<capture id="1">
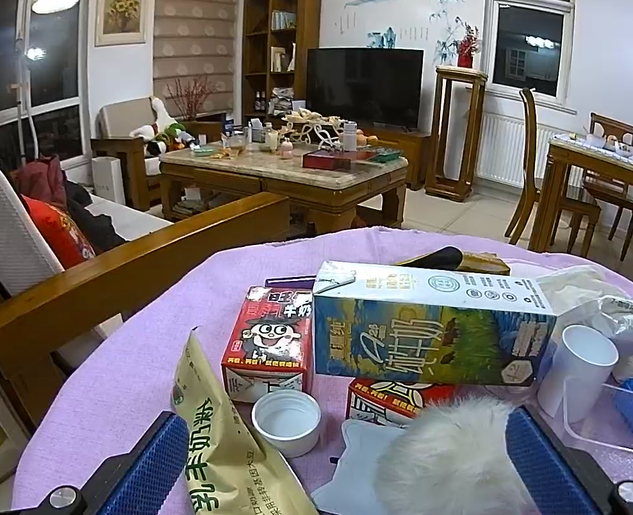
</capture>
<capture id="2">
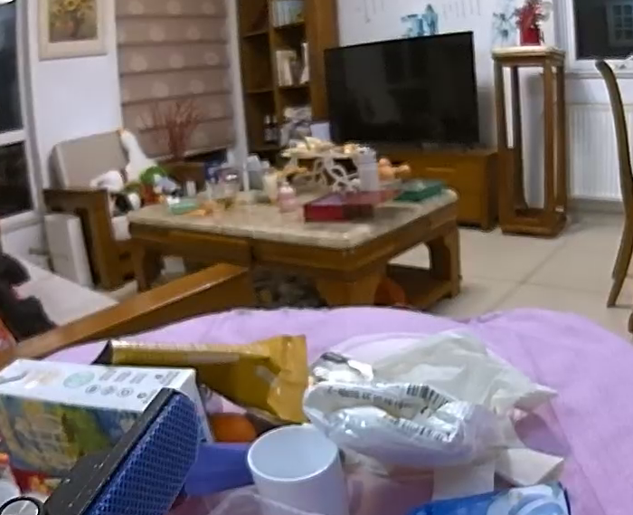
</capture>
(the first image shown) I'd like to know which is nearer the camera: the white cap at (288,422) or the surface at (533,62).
The white cap at (288,422).
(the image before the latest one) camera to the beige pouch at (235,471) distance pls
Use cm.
About 15.7 cm.
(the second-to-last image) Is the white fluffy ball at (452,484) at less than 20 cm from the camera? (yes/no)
Yes.
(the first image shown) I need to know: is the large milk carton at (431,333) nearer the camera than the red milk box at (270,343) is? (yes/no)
Yes.
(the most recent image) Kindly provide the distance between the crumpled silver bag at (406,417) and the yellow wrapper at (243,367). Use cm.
About 11.0 cm.
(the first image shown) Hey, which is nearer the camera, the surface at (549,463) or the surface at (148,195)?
The surface at (549,463).
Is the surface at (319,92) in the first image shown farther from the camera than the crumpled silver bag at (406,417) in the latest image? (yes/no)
Yes.
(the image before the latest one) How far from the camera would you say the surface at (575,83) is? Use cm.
About 264.1 cm.
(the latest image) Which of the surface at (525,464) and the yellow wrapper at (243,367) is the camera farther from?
The yellow wrapper at (243,367).
